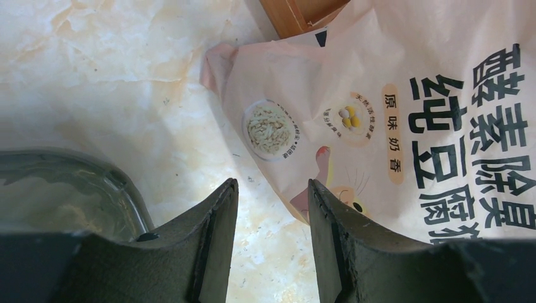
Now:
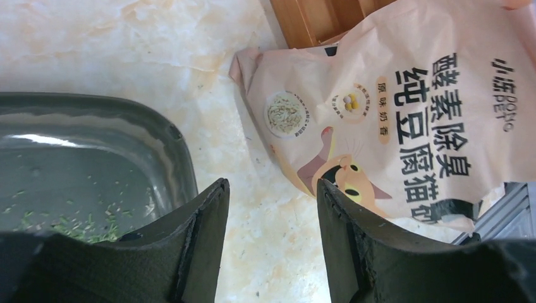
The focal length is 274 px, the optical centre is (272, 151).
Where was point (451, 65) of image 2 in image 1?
[509, 66]
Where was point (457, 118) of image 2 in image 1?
[517, 149]
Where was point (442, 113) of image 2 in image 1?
[492, 141]
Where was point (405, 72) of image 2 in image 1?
[425, 81]
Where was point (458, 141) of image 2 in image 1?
[519, 183]
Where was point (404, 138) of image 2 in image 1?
[426, 181]
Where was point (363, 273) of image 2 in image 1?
on the gripper
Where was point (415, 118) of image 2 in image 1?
[443, 154]
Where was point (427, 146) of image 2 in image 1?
[465, 188]
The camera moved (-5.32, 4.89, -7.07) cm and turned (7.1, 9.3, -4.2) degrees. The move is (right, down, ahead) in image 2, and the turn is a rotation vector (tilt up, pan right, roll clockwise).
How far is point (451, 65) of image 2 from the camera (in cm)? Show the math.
In image 1: (509, 66)
Lens distortion: small
Without the rotation = (509, 66) rotated by (-7.1, -9.3, 4.2) degrees = (439, 123)
Disparity in y = 123 - 65 = 58 px
Pixels from centre = 123 - 151 = -28 px
Depth = (focal length · move down - pixels from centre · move ahead) / disparity = (274 · 4.89 - (-28) · (-7.07)) / 58 = (1339.86 - 197.96) / 58 = 1141.9 / 58 = 19.7 cm
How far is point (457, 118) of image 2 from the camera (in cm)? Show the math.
In image 1: (517, 149)
Lens distortion: small
Without the rotation = (517, 149) rotated by (-7.1, -9.3, 4.2) degrees = (447, 196)
Disparity in y = 196 - 118 = 78 px
Pixels from centre = 196 - 151 = 45 px
Depth = (focal length · move down - pixels from centre · move ahead) / disparity = (274 · 4.89 - 45 · (-7.07)) / 78 = (1339.86 - (-318.15)) / 78 = 1658.01 / 78 = 21.3 cm
